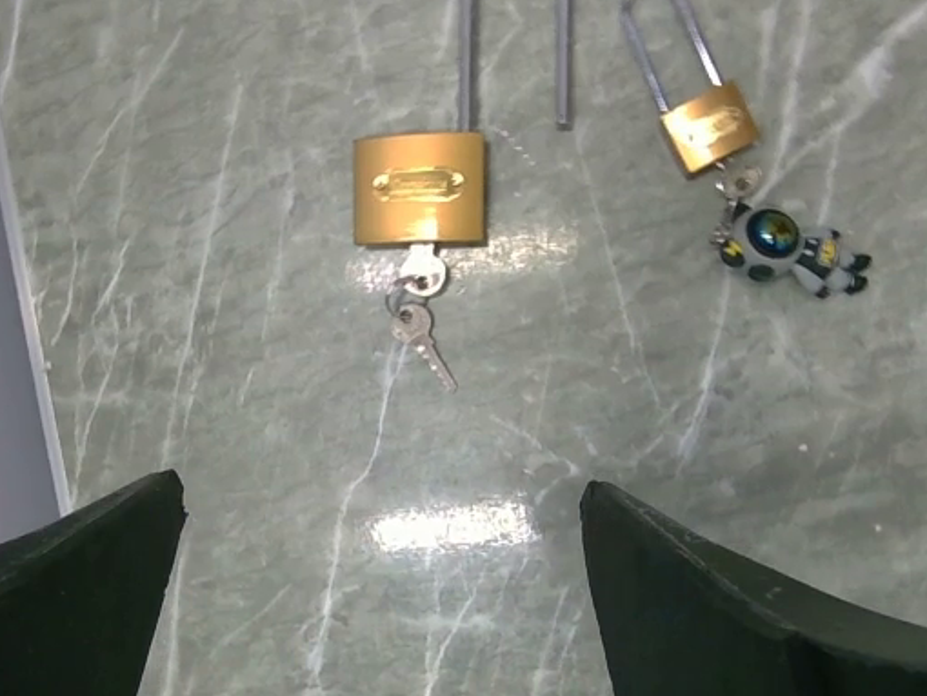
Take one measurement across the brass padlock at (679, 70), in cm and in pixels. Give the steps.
Real size ≈ 2.5 cm
Endpoints: (650, 85), (710, 55)
Apparent size = √((710 − 650)² + (85 − 55)²) = 67 px
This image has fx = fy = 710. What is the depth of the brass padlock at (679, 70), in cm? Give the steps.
Depth = focal length × real size / apparent size = 710 × 2.5 / 67 = 26.5 cm
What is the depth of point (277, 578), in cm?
35.3
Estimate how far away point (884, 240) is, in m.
0.278
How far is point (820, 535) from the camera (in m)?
0.296
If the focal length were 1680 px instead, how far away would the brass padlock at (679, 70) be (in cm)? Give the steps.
Depth = focal length × real size / apparent size = 1680 × 2.5 / 67 = 62.7 cm
